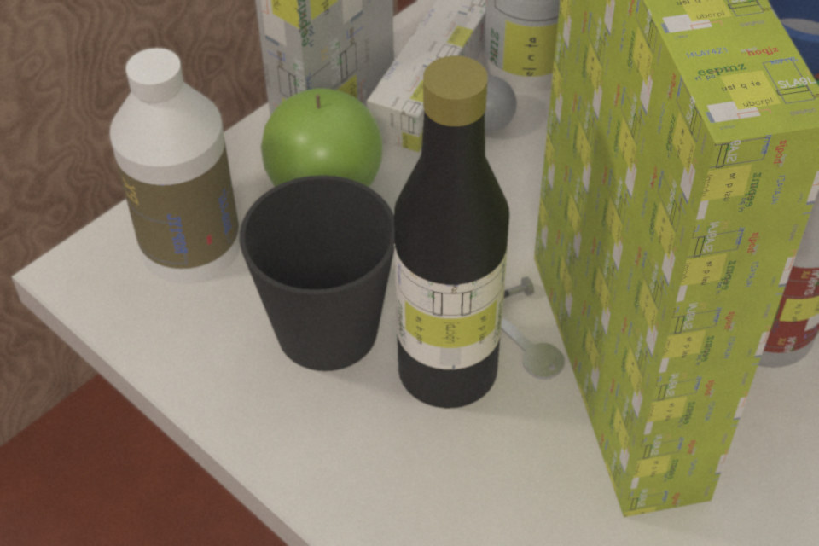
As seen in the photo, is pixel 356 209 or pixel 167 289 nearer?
pixel 356 209

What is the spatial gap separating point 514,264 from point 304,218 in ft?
0.47

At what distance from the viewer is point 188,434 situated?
75.1cm

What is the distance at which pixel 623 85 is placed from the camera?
23.21 inches

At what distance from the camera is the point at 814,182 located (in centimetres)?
52.0

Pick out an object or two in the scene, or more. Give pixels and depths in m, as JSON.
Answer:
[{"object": "bottle", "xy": [450, 246], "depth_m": 0.650}, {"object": "key", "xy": [536, 354], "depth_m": 0.780}]

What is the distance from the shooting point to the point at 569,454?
739 millimetres

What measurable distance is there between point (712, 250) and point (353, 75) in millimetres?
410

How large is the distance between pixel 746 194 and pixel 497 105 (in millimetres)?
375

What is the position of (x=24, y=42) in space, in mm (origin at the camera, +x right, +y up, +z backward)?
(-359, 215, -1210)

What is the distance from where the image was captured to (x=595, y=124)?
64.4cm

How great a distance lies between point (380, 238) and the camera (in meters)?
0.76

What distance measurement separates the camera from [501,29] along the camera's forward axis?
35.34 inches

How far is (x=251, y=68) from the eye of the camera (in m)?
1.48

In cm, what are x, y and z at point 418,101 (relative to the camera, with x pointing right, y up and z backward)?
(0.6, 11.5, -87.4)

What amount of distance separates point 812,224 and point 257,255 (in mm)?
308

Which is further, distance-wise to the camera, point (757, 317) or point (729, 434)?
point (729, 434)

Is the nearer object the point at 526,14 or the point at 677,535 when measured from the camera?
the point at 677,535
